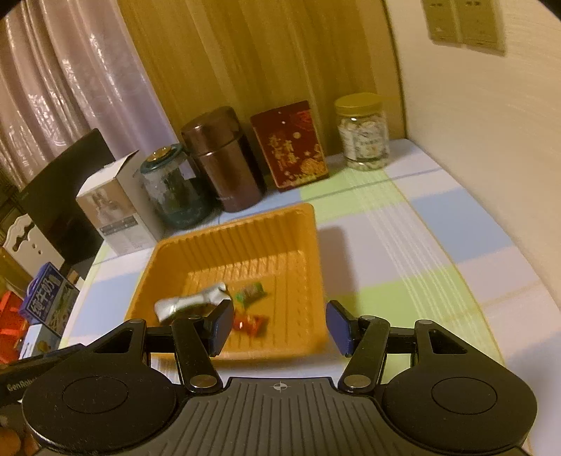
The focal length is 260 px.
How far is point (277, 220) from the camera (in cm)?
36.9
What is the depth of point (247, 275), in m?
0.390
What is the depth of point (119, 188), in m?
0.426
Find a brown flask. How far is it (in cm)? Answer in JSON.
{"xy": [215, 138], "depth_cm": 42.8}
